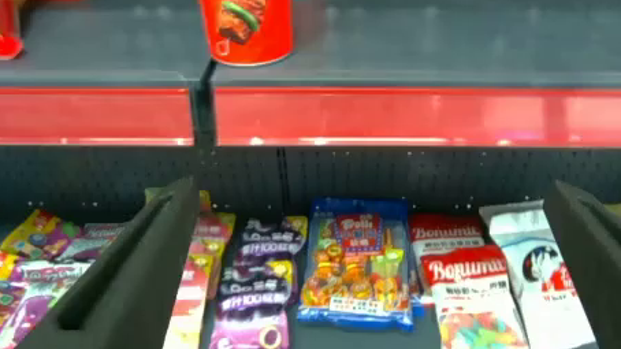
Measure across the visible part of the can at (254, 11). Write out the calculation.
Physical span ≈ 6.2 cm
Edges: (203, 14), (290, 9)
Apparent span = √((290 − 203)² + (14 − 9)²) = 87 px
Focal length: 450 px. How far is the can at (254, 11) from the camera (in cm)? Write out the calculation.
Distance from the camera = focal length × physical span ÷ apparent span = 450 × 6.2 ÷ 87 = 32.1 cm
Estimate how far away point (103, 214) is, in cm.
81.0
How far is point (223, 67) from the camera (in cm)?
33.7
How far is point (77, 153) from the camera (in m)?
0.735
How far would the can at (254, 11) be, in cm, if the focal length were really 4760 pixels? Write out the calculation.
Distance from the camera = focal length × physical span ÷ apparent span = 4760 × 6.2 ÷ 87 = 339.2 cm
